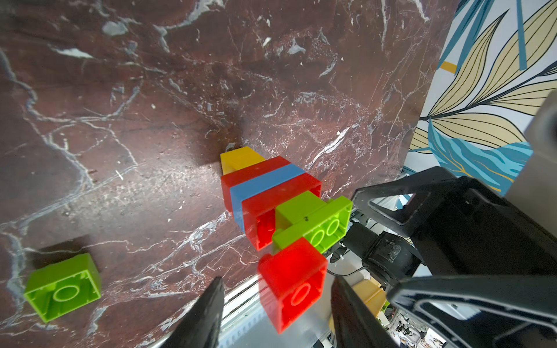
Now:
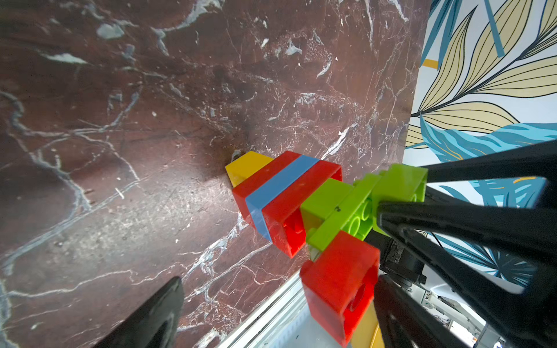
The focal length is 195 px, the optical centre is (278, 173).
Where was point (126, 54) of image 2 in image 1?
[128, 50]
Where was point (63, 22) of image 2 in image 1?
[72, 19]
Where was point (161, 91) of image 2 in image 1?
[161, 85]
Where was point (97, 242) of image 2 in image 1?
[98, 214]
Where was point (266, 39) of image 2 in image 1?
[269, 38]
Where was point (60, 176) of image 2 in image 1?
[68, 157]
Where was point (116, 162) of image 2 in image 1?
[117, 148]
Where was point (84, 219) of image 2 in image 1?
[88, 194]
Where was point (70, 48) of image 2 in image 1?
[78, 44]
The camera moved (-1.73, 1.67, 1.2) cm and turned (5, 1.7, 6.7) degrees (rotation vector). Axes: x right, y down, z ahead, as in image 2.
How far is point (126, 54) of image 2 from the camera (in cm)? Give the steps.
Match in image 1: (128, 50)
Lens distortion: small, but non-square pixels can throw off triangulation
Estimated depth ≈ 12.4 cm
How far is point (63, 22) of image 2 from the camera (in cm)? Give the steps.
Match in image 1: (72, 19)
Lens distortion: small, but non-square pixels can throw off triangulation
Estimated depth ≈ 10.5 cm
